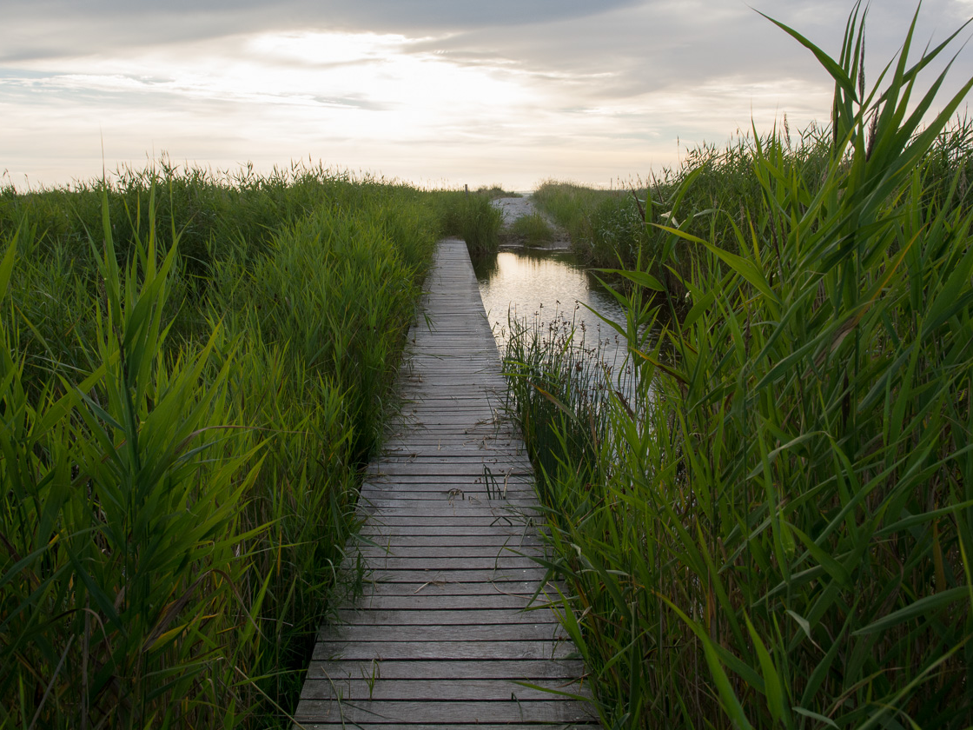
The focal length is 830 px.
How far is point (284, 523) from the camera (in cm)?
300.0
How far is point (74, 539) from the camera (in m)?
2.256
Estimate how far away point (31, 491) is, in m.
2.213
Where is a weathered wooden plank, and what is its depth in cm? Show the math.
Position in the image: (432, 687)
Opposite edges: (301, 690), (588, 690)
Size in the image = 588 - 301 = 287 px
True size ≈ 98.0 cm
Distance from the camera = focal length × true size / size in the image = 830 × 98.0 / 287 = 283.4 cm
